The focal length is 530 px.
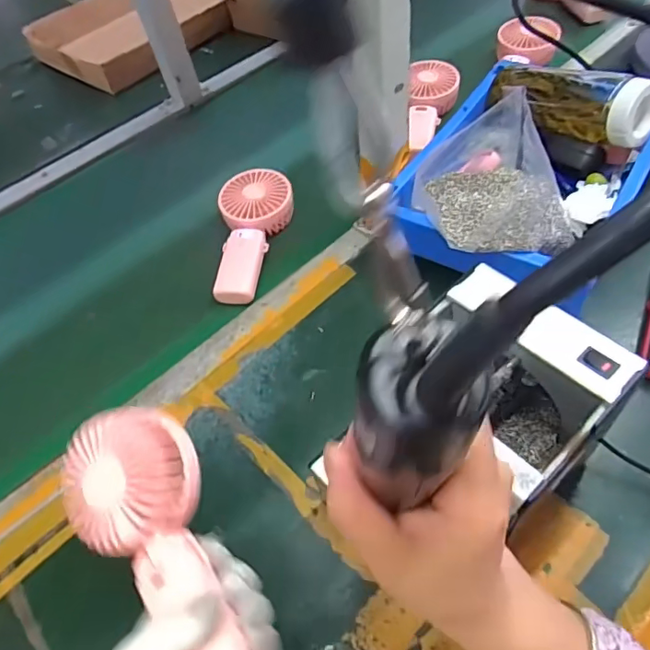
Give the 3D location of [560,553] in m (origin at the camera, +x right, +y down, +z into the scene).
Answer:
(0.175, 0.170, 0.392)

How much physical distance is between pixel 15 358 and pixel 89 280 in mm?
122

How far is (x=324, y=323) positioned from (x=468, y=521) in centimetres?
35.3

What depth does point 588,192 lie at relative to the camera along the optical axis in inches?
20.24

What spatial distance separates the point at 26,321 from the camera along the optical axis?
1.971 ft

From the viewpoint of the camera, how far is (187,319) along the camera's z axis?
1.905 feet

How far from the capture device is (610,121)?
512 millimetres

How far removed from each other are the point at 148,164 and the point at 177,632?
65.1cm

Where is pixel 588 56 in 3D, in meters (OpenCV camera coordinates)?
(0.402, -0.409, 0.804)

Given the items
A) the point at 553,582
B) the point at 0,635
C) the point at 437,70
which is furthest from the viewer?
the point at 437,70

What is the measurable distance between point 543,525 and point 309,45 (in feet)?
2.742

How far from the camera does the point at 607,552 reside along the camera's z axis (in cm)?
39.0

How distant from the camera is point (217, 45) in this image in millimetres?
957

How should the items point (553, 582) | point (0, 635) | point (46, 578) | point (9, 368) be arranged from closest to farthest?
point (553, 582) → point (0, 635) → point (46, 578) → point (9, 368)

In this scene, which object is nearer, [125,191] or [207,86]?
[125,191]

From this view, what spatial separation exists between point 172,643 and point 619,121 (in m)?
0.565

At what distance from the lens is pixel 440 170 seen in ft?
1.697

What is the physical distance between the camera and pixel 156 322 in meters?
0.583

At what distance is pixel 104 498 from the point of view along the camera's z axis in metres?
0.330

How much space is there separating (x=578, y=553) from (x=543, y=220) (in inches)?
10.48

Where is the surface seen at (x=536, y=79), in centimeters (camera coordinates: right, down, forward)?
(24.0, -27.8, 59.8)

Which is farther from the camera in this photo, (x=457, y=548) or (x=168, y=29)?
(x=168, y=29)

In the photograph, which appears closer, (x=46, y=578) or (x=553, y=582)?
(x=553, y=582)
